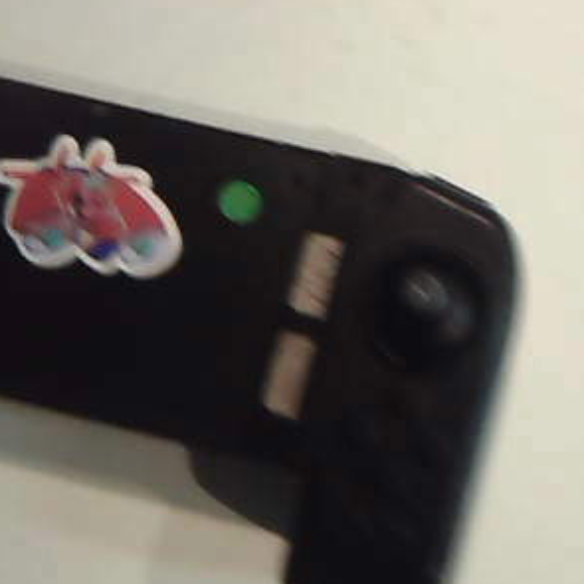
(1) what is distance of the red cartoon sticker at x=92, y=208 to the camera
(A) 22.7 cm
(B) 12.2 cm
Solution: (A)
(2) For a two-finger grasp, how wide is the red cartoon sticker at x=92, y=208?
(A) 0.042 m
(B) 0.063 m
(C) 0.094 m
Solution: (A)
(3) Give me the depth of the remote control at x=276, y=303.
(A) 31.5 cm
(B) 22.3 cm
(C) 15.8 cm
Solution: (B)
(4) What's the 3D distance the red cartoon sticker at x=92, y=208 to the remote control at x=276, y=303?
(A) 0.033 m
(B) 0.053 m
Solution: (B)
